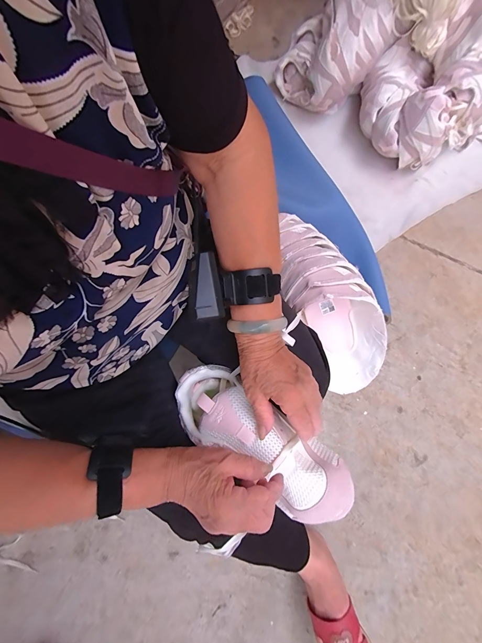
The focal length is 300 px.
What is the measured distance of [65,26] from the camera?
14.4cm

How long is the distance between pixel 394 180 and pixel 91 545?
4.063ft

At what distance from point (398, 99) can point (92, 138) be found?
950 millimetres

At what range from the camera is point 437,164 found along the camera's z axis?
0.90m

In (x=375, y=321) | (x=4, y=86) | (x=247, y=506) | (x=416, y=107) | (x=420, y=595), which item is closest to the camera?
(x=4, y=86)

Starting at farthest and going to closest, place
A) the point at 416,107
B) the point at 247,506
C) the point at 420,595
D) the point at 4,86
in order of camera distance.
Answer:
the point at 416,107, the point at 420,595, the point at 247,506, the point at 4,86

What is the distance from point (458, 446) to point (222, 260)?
74.0 centimetres

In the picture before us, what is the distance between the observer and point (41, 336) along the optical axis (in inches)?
9.11

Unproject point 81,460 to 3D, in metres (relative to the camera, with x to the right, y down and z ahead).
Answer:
(-0.140, 0.122, 0.259)

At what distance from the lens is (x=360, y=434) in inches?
27.47

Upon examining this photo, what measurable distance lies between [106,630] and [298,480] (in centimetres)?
62.2

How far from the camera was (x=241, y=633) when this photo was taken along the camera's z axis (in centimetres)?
59.9

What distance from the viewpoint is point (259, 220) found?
0.29 metres

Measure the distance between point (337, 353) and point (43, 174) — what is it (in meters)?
0.49

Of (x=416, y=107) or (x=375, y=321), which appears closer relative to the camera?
(x=375, y=321)

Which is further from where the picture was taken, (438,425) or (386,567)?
(438,425)

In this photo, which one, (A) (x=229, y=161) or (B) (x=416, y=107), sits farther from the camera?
(B) (x=416, y=107)

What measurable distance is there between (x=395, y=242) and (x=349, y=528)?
735 mm

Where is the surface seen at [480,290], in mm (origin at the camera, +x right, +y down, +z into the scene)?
(640, -82, 790)

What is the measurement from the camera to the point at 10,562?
2.097 feet

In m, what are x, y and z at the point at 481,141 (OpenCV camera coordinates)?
(0.734, -0.547, 0.901)

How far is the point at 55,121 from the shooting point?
0.16 meters

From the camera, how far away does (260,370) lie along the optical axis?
30.7 centimetres
